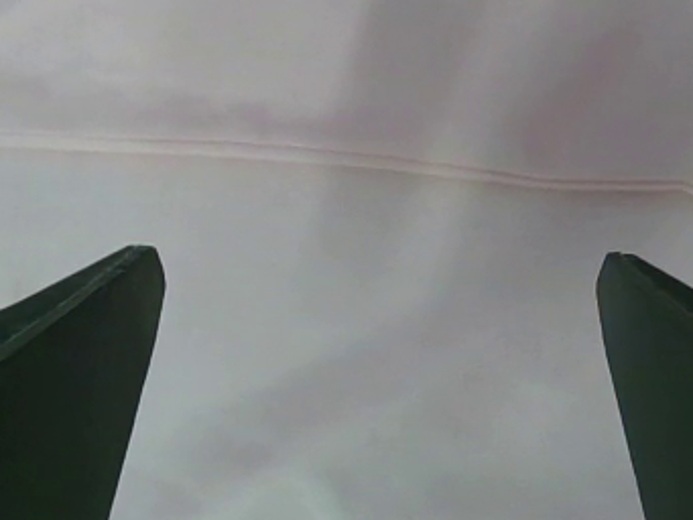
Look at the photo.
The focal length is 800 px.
From where this photo was taken, how far away is point [131, 157] in metres?
Approx. 0.254 metres.
Please determine whether point [133, 488] is closer to the camera than point [659, 336].
No.
how far away is point [269, 212] from the camera in this shot
I need it in metres.
Approx. 0.243 metres.
